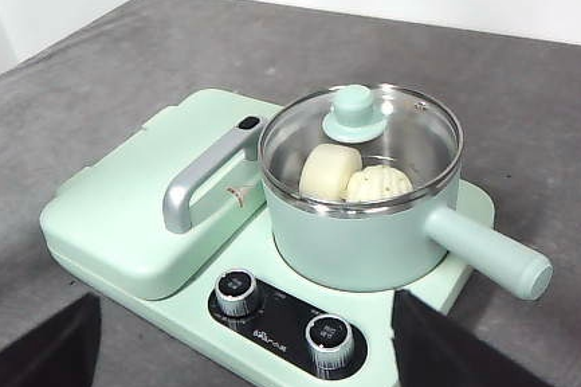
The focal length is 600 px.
Which is closer to the gripper's fingertips, the steamer at (360, 215) or the smooth block at (329, 172)?
Closest is the steamer.
How far is the ridged dome at (380, 186) laterally from where the fingertips are (cm)?
Looks like 10.6 cm right.
how far is the ridged dome at (380, 186) in front of gripper along the direction its pointing
(Unit: cm)
Still 32.5 cm.
